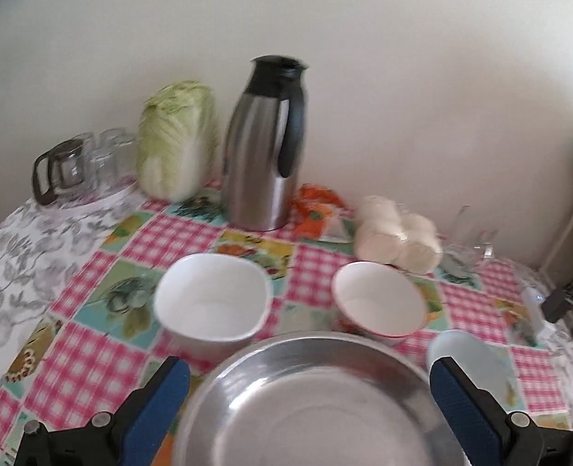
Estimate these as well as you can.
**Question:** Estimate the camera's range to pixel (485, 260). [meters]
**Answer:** about 0.402 m

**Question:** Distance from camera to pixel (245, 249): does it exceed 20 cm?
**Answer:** yes

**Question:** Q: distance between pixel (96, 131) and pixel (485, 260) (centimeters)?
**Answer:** about 93.8 cm

